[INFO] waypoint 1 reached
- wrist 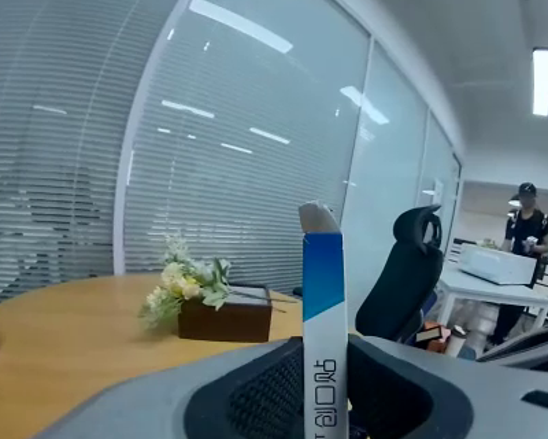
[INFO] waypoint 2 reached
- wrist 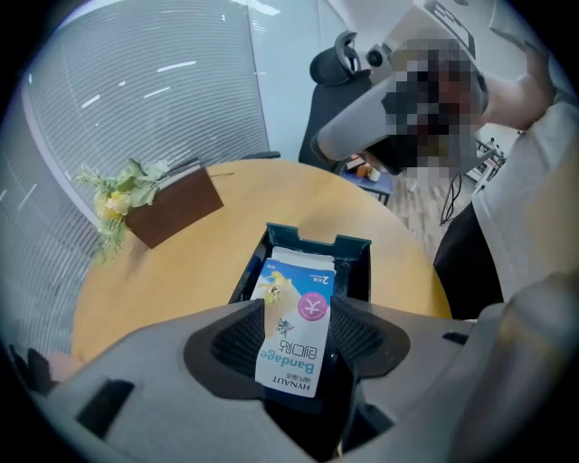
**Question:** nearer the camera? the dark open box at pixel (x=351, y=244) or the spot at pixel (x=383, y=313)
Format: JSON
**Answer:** {"value": "spot at pixel (x=383, y=313)"}

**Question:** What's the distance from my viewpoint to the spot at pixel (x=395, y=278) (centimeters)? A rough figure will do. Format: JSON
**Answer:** {"value_cm": 16}

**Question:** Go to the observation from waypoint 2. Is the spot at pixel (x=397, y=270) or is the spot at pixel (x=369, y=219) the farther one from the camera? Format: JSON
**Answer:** {"value": "spot at pixel (x=369, y=219)"}

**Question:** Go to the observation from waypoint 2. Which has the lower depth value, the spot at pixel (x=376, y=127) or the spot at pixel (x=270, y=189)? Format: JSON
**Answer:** {"value": "spot at pixel (x=376, y=127)"}

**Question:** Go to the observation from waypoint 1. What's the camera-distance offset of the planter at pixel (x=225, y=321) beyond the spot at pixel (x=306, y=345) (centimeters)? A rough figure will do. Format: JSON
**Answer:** {"value_cm": 33}

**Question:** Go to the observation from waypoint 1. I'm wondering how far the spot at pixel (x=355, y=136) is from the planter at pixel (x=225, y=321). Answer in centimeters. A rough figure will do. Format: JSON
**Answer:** {"value_cm": 123}

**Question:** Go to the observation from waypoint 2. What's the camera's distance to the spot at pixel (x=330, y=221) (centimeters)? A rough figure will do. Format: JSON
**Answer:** {"value_cm": 23}

